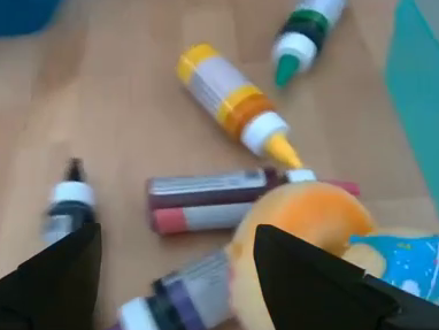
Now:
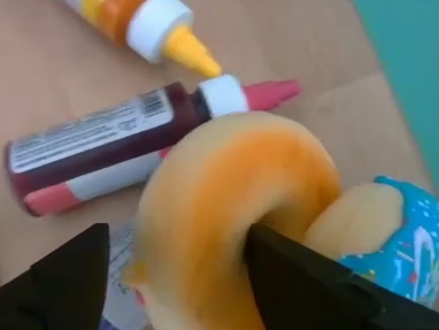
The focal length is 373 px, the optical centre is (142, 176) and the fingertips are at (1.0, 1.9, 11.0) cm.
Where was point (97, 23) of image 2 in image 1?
[224, 124]
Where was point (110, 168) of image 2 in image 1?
[216, 207]
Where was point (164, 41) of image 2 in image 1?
[266, 141]
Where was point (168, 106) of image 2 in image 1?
[263, 176]
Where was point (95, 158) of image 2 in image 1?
[207, 197]
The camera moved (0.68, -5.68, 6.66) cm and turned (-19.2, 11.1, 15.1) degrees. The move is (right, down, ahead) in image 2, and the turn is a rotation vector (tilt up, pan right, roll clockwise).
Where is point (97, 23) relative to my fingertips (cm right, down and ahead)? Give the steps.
In image 1: (224, 124)
Lens distortion: small
With the camera's turn undone = (224, 124) rotated by (19.2, -11.1, -15.1) degrees = (120, -24)
Disparity in y = -24 - 23 = -47 px
Pixels from centre = -24 - 176 = -200 px
Depth = (focal length × move down - pixels from centre × move ahead) / disparity = (373 × (-5.68) - (-200) × 6.66) / (-47) = (-2118.64 - (-1332)) / (-47) = -786.64 / (-47) = 16.7 cm
Right of the camera = (x - centre x) × depth / focal length = (97 - 142) × 16.7 / 373 = -2.0 cm
Down from the camera = (y - centre y) × depth / focal length = (23 - 176) × 16.7 / 373 = -6.9 cm
Offset = (right, down, depth) - fingertips = (-2.0, -6.9, 16.7) - (1.0, 1.9, 11.0) = (-3.0, -8.8, 5.7) cm
Would closing now pinch that exact spot? no
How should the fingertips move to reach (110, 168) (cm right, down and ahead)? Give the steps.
In image 1: (216, 207)
Lens distortion: small
With the camera's turn undone = (216, 207) rotated by (19.2, -11.1, -15.1) degrees = (133, 70)
Disparity in y = 70 - 168 = -98 px
Pixels from centre = 70 - 176 = -106 px
Depth = (focal length × move down - pixels from centre × move ahead) / disparity = (373 × (-5.68) - (-106) × 6.66) / (-98) = (-2118.64 - (-705.96)) / (-98) = -1412.68 / (-98) = 14.4 cm
Right of the camera = (x - centre x) × depth / focal length = (110 - 142) × 14.4 / 373 = -1.2 cm
Down from the camera = (y - centre y) × depth / focal length = (168 - 176) × 14.4 / 373 = -0.3 cm
Offset = (right, down, depth) - fingertips = (-1.2, -0.3, 14.4) - (1.0, 1.9, 11.0) = (-2.2, -2.2, 3.4) cm
Would closing now pinch that exact spot? no
